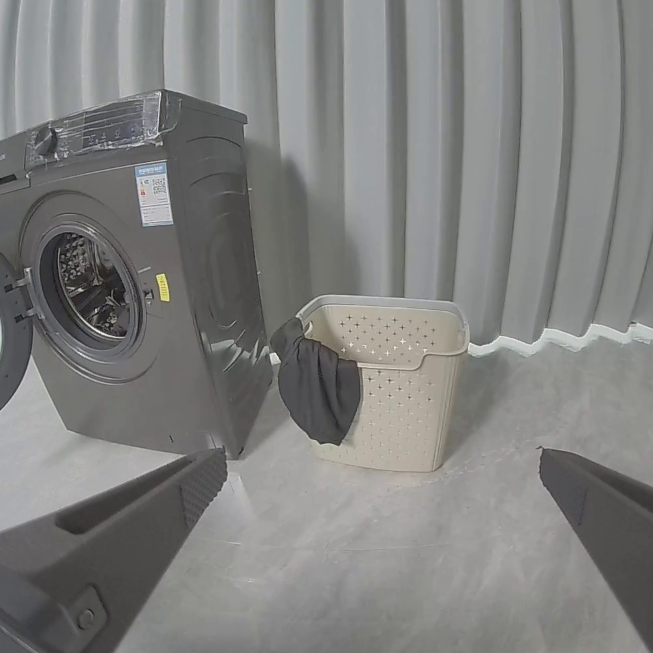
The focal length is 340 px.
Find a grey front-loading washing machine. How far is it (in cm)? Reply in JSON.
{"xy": [142, 279], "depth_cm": 59.4}
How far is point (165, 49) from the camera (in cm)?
91.5
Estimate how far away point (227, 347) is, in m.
0.759
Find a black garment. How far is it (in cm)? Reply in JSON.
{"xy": [318, 389], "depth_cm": 63.8}
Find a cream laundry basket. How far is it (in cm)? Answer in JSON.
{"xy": [402, 383], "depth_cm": 66.6}
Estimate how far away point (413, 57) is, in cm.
92.8
